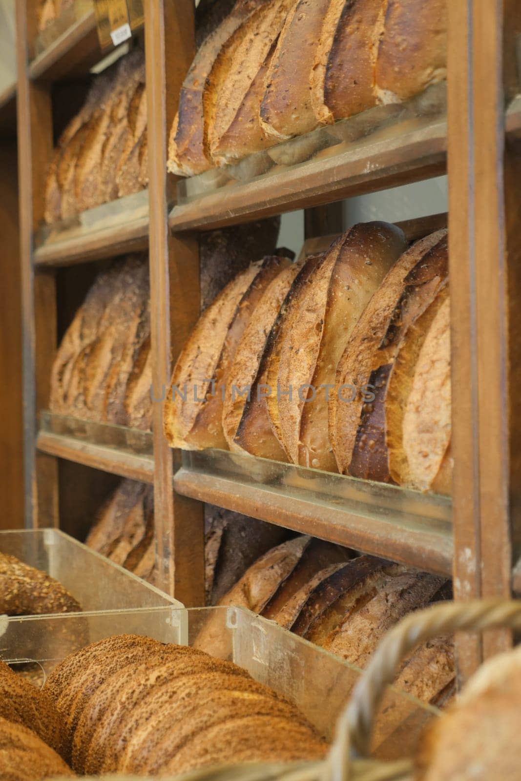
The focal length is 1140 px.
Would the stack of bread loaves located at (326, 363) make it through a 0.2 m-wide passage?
no

